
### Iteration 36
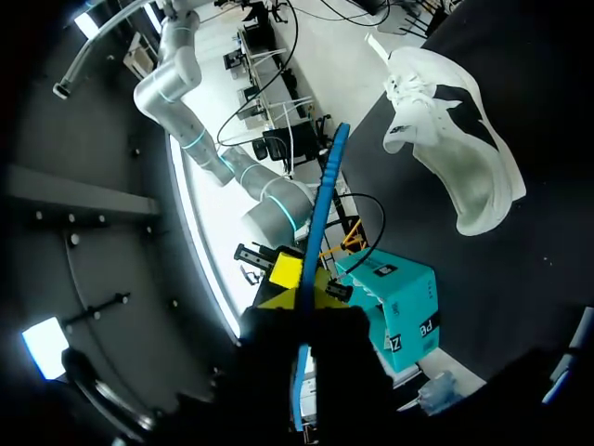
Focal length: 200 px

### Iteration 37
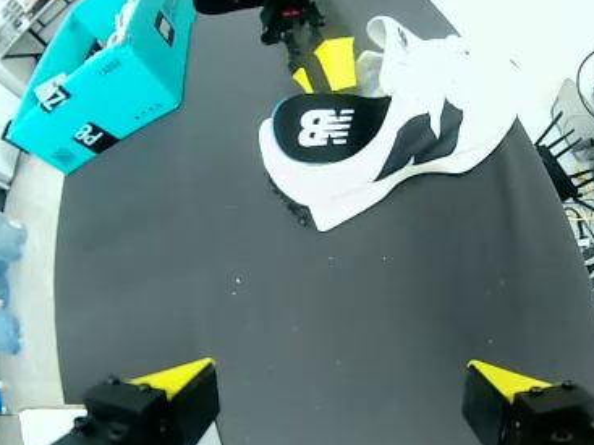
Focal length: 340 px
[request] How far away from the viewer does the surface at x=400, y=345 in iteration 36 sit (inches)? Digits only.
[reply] 14.4
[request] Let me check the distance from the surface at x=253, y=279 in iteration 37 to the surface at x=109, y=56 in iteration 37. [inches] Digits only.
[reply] 13.5
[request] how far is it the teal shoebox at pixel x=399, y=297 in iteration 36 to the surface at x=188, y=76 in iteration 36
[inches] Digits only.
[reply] 27.6
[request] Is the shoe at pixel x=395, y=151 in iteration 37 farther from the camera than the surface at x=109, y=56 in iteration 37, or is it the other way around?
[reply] surface at x=109, y=56 in iteration 37
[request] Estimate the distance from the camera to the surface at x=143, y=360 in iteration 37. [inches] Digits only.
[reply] 14.2
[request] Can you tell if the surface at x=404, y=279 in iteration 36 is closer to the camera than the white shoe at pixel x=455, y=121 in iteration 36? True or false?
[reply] false
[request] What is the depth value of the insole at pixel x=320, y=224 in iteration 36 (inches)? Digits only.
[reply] 3.5
